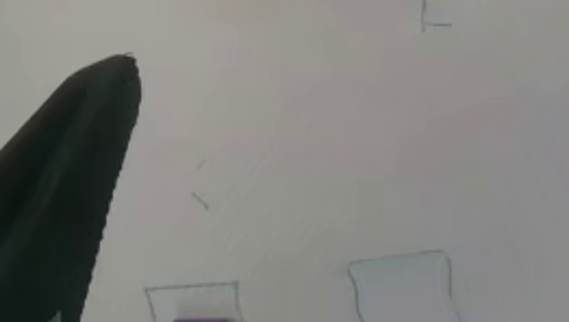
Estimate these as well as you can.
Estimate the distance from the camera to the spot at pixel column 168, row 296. 38.0 cm
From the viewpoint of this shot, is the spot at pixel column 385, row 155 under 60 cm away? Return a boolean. true
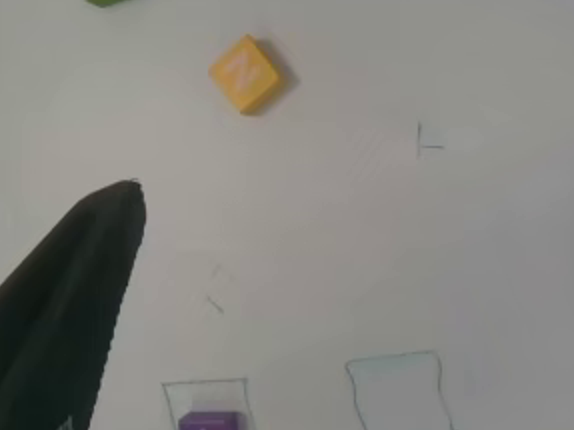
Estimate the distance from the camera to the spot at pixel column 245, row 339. 36.5 cm
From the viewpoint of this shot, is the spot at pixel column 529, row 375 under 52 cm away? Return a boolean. true
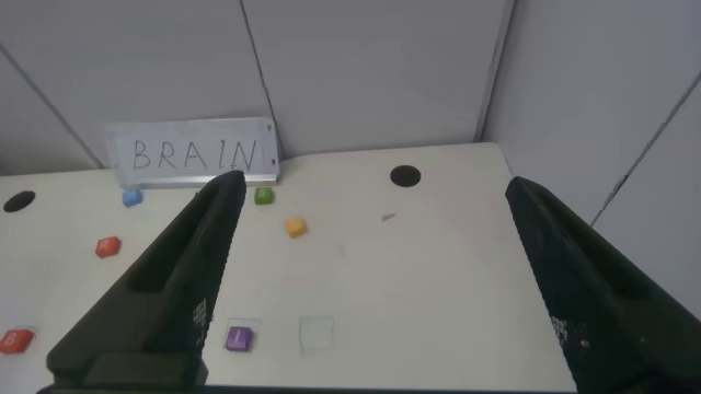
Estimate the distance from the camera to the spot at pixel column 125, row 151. 70.1 cm
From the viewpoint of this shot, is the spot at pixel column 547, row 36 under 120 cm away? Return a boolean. true
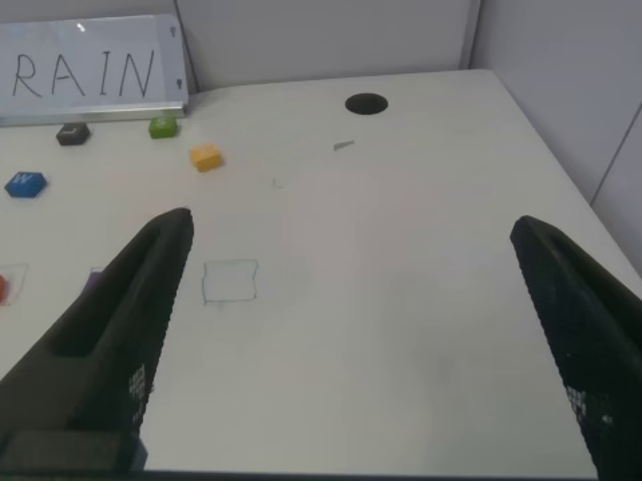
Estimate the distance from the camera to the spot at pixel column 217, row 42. 61.2 cm
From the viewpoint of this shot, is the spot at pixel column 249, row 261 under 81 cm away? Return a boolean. true
